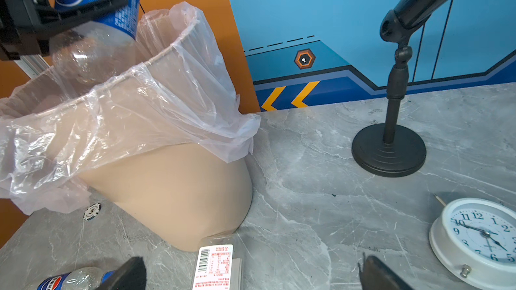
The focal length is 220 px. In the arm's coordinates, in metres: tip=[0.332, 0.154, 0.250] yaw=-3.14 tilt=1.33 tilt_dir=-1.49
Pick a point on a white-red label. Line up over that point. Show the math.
White-red label: pixel (213, 287)
Going straight down, the gripper lands: below the image
Gap right in the image ≈ -0.107 m
Gap up in the image ≈ 0.057 m
Image right, in the arm's axes = (cos(yaw), sin(yaw)) = (cos(-3.14), sin(-3.14)) = (-1.000, -0.002)
Image up, in the arm's axes = (-sin(yaw), cos(yaw)) = (0.002, -1.000)
Move = gap right × image right + gap up × image up = -0.107 × (-1.000, -0.002) + 0.057 × (0.002, -1.000) = (0.107, -0.057) m
Target = tip + move = (0.332, 0.154) + (0.107, -0.057) = (0.439, 0.097) m
Length of the move = √(0.107² + (-0.057)²) = 0.121 m
Lined up to begin with (within 0.02 m)? 0.121 ≥ 0.02, so no
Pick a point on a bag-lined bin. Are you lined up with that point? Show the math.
Bag-lined bin: pixel (167, 182)
Going straight down, the gripper lands: below the image
Gap right in the image ≈ -0.119 m
Gap up in the image ≈ 0.123 m
Image right, in the arm's axes = (cos(yaw), sin(yaw)) = (cos(-3.14), sin(-3.14)) = (-1.000, -0.002)
Image up, in the arm's axes = (-sin(yaw), cos(yaw)) = (0.002, -1.000)
Move = gap right × image right + gap up × image up = -0.119 × (-1.000, -0.002) + 0.123 × (0.002, -1.000) = (0.119, -0.123) m
Target = tip + move = (0.332, 0.154) + (0.119, -0.123) = (0.451, 0.031) m
Length of the move = √(0.119² + (-0.123)²) = 0.171 m
Lined up (within 0.02 m)? 0.171 ≥ 0.02, so no
